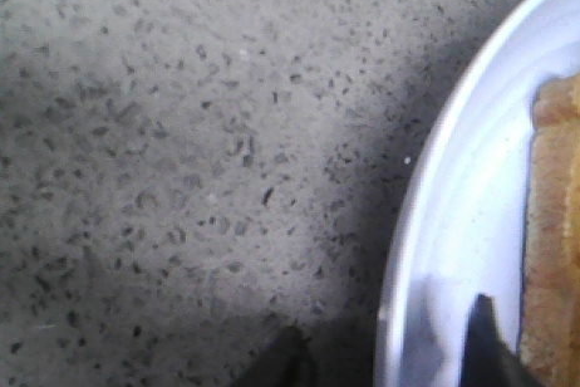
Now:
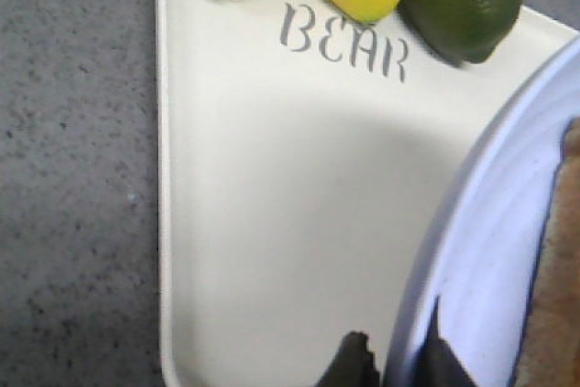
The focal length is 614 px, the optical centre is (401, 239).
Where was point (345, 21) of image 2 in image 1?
out of view
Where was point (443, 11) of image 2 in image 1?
out of view
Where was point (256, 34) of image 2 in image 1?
out of view
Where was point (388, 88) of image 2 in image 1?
out of view
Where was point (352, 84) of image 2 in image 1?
out of view
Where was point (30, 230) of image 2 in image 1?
out of view
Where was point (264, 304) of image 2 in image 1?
out of view
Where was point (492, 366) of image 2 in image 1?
out of view
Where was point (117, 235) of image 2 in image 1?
out of view
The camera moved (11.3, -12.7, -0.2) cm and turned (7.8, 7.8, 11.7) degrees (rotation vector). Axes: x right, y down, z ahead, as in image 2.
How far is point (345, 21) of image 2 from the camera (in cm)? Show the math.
Same point in image 1: out of view, so can't triangulate
Depth by eye ~ 33.8 cm
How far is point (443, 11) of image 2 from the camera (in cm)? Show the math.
Same point in image 1: out of view, so can't triangulate
Depth by eye ~ 33.5 cm
